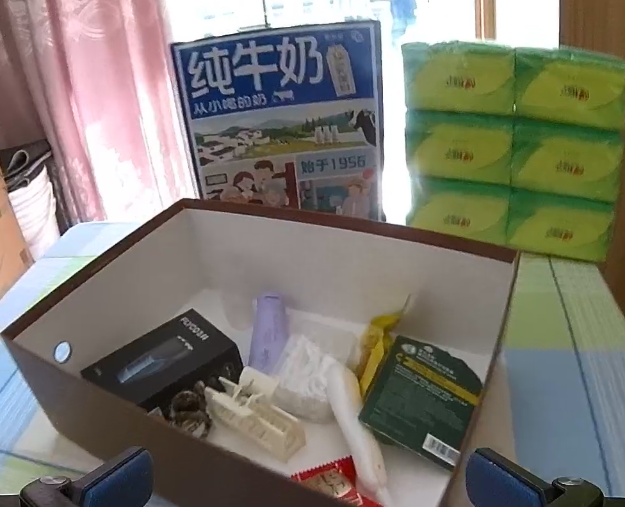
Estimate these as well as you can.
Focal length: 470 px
30 inches — is pixel <152, 185> closer than that to the camera?
(1) Yes (2) No
Answer: 2
At what distance from the camera does pixel <56, 272> appear?
(1) 16.0 inches (2) 52.6 inches (3) 23.8 inches (4) 35.3 inches
Answer: 3
How far away from the viewer does pixel <610, 374> sit?
(1) 7.5 inches (2) 14.3 inches
Answer: 2
Compute the depth of pixel <513, 318> in camera coordinates.
(1) 3.3 inches (2) 5.7 inches (3) 10.0 inches (4) 17.5 inches
Answer: 4
the depth at pixel <30, 188>?
(1) 24.8 inches (2) 35.7 inches (3) 17.2 inches (4) 51.3 inches
Answer: 4
